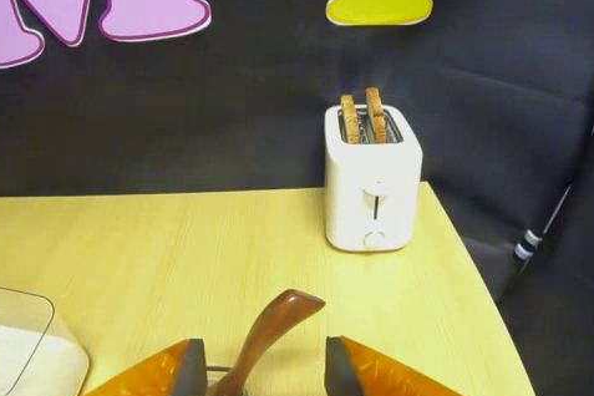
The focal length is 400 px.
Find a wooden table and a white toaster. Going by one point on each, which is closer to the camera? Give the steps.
Wooden table: pixel (147, 267), depth ≈ 55.3 cm
White toaster: pixel (370, 179), depth ≈ 46.3 cm
Comparison: 46.3 < 55.3
Closer: white toaster
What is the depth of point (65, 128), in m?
0.611
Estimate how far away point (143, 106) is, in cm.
58.6
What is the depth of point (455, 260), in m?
0.472
